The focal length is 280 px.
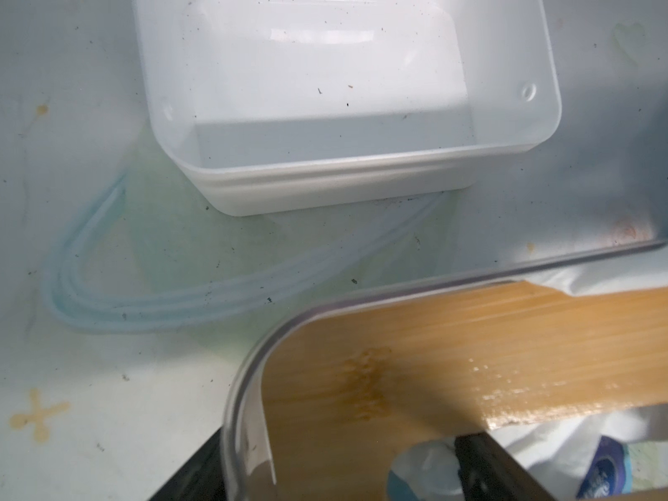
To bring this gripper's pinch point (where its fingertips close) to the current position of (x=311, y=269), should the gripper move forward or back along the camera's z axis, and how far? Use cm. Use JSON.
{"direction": "forward", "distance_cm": 7.6}

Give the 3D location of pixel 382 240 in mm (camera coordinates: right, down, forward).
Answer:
(31, -5, 176)

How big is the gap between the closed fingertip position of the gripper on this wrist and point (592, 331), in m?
0.079

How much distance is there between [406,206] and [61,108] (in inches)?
7.72

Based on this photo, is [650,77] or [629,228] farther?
[650,77]

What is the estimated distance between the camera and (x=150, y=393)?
149 mm

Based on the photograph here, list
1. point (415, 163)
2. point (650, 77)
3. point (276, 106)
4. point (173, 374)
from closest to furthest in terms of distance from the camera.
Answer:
point (415, 163) → point (173, 374) → point (276, 106) → point (650, 77)

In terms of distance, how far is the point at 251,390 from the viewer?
0.075 meters

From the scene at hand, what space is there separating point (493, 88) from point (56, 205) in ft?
0.825

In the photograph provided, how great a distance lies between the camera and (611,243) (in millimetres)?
203

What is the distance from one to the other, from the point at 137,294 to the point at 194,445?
0.265 ft

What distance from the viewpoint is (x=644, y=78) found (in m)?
0.228

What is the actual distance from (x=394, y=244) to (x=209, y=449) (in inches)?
5.31

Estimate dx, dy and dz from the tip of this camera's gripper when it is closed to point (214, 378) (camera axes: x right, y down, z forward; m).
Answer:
(-0.070, 0.009, 0.062)

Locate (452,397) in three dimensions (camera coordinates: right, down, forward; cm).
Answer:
(3.3, 3.8, 7.4)

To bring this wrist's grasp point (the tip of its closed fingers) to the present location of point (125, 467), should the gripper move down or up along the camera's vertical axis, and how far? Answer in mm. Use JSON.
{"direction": "down", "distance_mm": 48}

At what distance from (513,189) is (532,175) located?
1.9 centimetres

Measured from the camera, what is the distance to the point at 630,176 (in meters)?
0.214

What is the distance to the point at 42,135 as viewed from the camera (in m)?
0.158

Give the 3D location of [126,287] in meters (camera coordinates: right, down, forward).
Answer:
(-0.109, 0.019, 0.154)

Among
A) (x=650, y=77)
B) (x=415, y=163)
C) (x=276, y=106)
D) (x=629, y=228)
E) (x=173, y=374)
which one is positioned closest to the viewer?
(x=415, y=163)

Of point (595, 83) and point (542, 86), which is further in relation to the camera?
point (595, 83)

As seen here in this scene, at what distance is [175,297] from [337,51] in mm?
168

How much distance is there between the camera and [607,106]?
0.716 ft

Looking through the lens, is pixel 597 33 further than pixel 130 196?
Yes

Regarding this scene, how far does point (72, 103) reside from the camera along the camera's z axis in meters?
0.162

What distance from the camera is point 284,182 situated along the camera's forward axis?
0.412 ft
